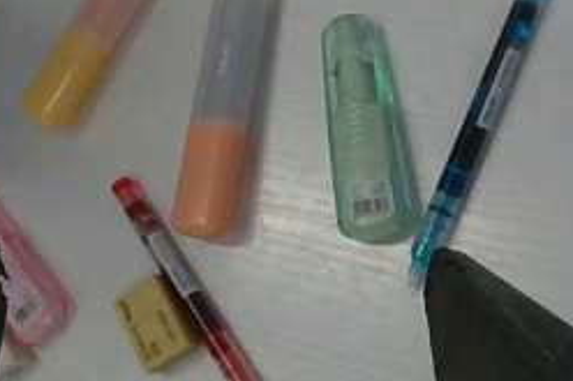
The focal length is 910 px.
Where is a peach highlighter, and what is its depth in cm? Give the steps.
Position in the image: (227, 93)
Opposite edges: (197, 85), (256, 96)
Size in the image = sqrt((256 - 197)**2 + (96 - 85)**2) = 60 px
True size ~ 2.3 cm
Depth = focal length * true size / size in the image = 910 * 2.3 / 60 = 34.9 cm
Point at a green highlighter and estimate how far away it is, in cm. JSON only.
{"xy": [366, 128], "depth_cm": 32.5}
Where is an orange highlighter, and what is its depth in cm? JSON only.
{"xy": [105, 12], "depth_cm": 37.9}
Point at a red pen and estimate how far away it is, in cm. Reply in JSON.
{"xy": [199, 301], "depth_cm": 34.5}
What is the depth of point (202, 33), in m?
0.375
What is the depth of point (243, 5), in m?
0.353
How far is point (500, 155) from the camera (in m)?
0.316
